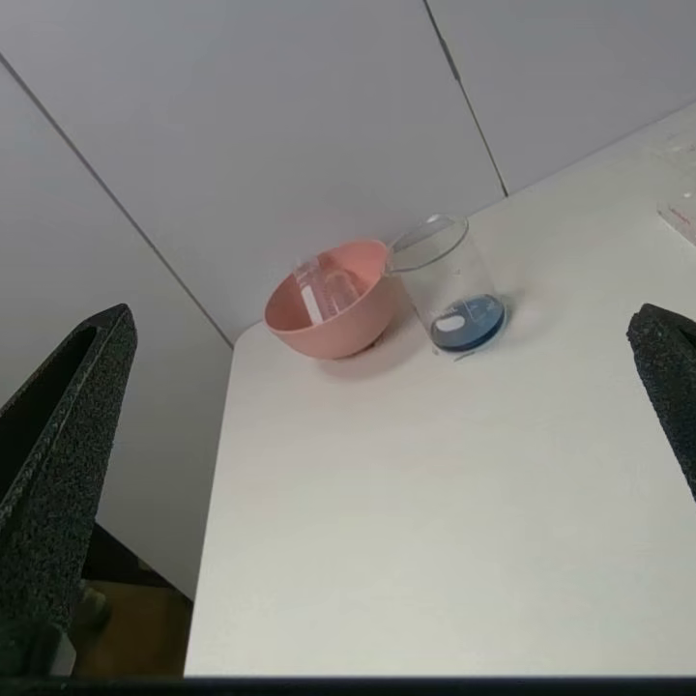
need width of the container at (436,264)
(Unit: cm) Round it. 7 centimetres
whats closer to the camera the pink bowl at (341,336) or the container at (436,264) the container
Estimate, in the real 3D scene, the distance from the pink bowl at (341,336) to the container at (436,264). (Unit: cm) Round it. 13 centimetres
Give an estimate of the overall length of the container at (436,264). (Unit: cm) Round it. 13 centimetres
